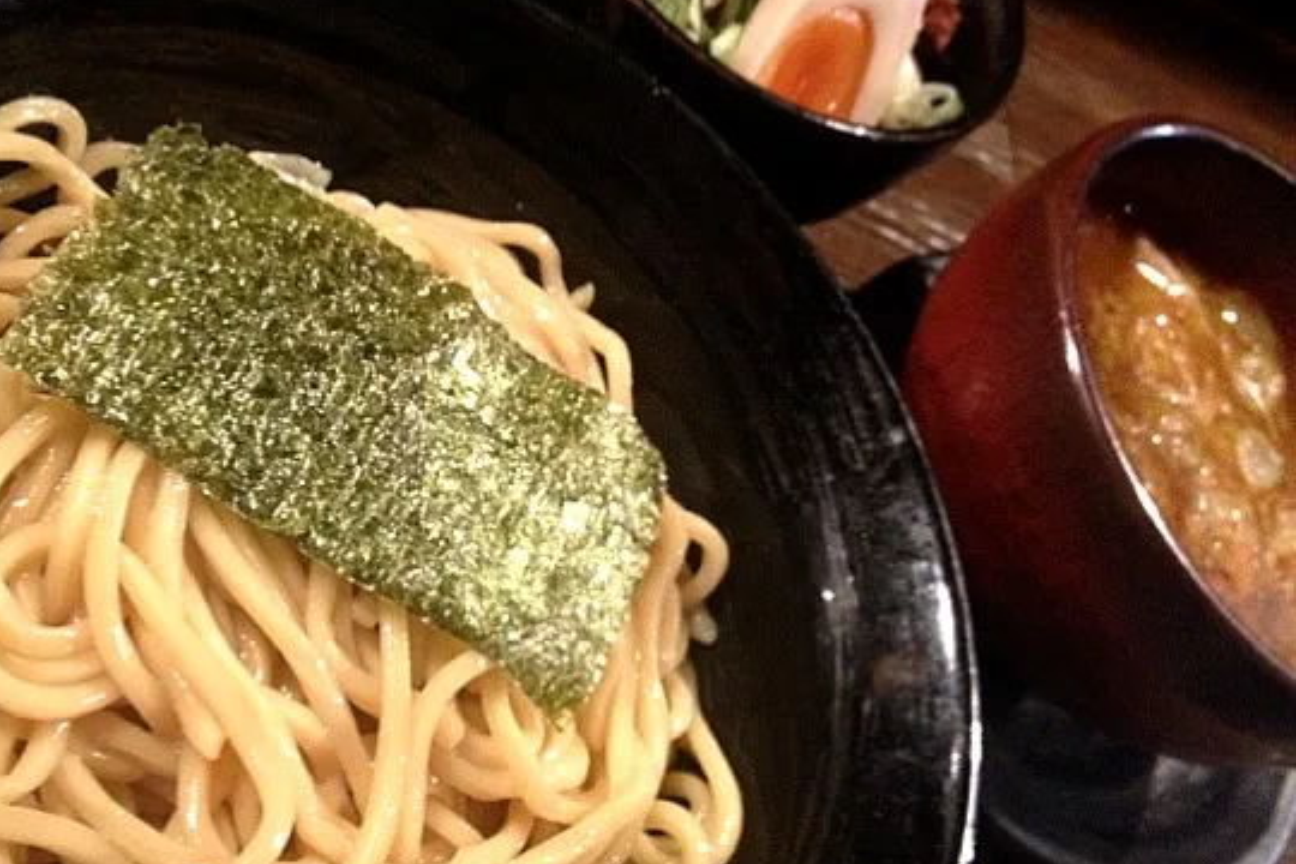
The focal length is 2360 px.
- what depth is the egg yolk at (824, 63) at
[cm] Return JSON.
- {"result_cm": 50.9}
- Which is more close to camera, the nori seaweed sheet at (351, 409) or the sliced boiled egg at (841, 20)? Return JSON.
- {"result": "nori seaweed sheet"}
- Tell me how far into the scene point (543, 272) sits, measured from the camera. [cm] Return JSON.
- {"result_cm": 45.8}
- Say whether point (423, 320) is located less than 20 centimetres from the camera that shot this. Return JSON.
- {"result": false}
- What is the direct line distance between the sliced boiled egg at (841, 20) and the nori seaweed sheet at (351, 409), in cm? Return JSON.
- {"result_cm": 16.6}
